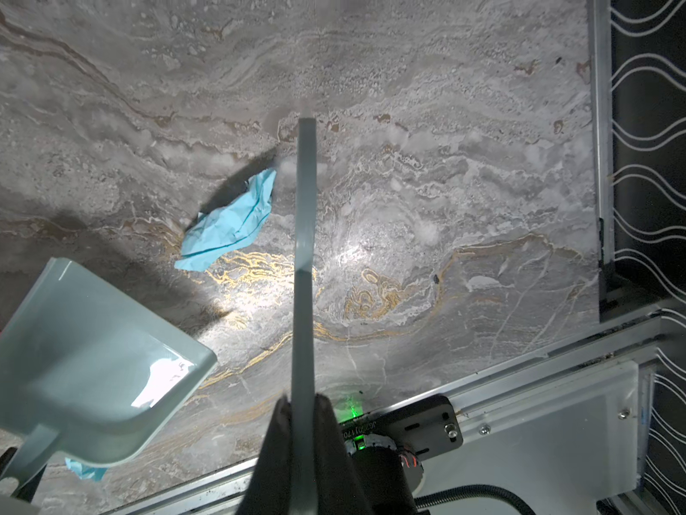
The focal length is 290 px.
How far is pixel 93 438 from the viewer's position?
20.4 cm

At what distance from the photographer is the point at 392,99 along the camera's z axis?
0.201 metres

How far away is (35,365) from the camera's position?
0.598 ft

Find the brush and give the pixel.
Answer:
(303, 223)

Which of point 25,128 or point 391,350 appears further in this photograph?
point 391,350

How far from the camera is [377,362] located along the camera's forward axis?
288 millimetres

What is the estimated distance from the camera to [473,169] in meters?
0.231

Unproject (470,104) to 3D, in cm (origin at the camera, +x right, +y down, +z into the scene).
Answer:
(8.6, -10.0, 21.2)

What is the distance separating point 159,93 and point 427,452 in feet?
1.327

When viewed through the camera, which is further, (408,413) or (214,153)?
(408,413)

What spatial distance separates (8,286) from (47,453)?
0.126 meters

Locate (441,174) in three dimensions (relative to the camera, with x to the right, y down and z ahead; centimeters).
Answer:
(7.1, -5.8, 22.8)

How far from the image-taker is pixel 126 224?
196 mm

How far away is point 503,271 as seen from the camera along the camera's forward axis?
272mm

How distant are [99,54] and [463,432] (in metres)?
0.448

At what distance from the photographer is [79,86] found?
0.159 metres

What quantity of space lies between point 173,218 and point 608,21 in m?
0.363

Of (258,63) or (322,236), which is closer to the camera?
(258,63)
